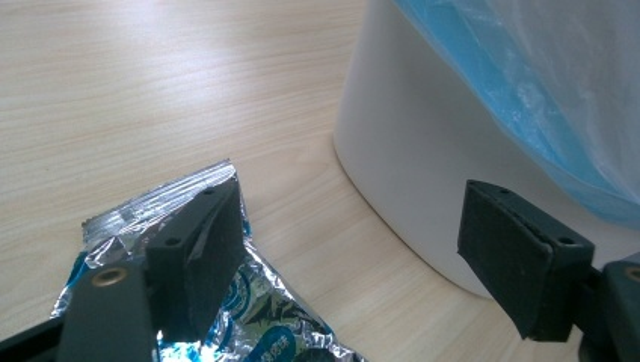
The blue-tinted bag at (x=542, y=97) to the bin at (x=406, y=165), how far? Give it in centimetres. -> About 7.8 centimeters.
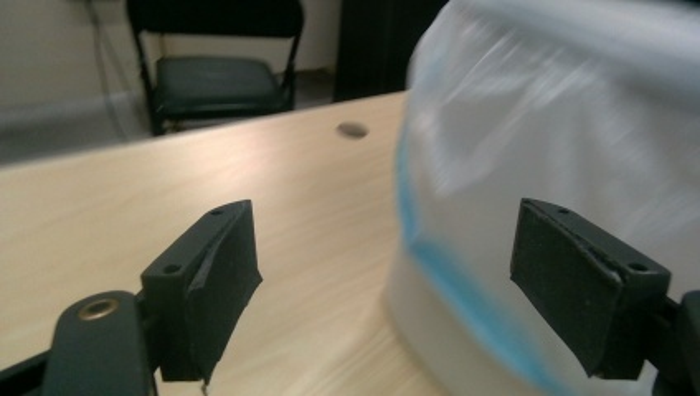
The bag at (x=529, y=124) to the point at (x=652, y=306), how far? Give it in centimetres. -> About 9.5 centimeters.
